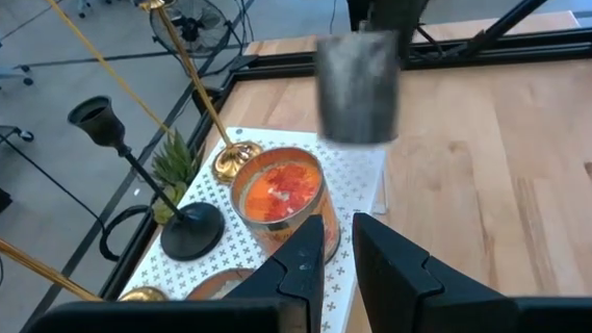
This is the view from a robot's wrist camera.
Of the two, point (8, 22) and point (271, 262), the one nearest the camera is point (271, 262).
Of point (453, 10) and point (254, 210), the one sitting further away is point (453, 10).
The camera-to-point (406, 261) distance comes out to 71 millimeters.
